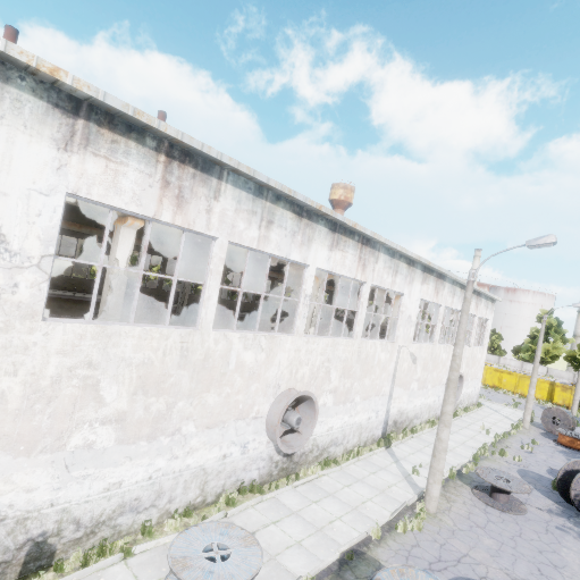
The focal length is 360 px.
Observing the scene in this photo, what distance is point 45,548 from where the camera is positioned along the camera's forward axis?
7987 mm

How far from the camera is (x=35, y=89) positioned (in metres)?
6.94

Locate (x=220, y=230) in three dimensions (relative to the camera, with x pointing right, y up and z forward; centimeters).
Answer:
(-191, 163, 1024)

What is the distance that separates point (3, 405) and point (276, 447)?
8.51m

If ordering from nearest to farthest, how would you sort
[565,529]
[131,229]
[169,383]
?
[169,383] → [131,229] → [565,529]

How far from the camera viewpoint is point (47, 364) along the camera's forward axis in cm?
760

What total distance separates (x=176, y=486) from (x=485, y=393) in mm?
39597

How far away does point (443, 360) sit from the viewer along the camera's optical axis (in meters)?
24.7

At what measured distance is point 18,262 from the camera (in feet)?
23.2

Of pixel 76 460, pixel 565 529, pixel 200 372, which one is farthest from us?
pixel 565 529

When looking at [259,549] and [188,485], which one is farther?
[188,485]

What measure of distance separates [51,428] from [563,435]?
3023 cm

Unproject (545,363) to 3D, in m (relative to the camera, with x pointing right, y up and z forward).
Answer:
(34.93, -10.12, 48.16)

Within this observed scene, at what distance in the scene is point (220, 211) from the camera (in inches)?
400

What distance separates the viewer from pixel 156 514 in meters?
9.84

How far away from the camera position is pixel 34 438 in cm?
759

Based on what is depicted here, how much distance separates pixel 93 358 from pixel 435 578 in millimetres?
8247

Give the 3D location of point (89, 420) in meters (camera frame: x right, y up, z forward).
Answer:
(-4.51, -2.95, 8.31)

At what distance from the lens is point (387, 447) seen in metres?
18.3

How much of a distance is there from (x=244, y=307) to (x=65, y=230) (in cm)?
1421

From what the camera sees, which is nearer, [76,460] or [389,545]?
[76,460]

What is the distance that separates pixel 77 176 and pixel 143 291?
21.4 meters

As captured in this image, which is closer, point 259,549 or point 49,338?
point 49,338
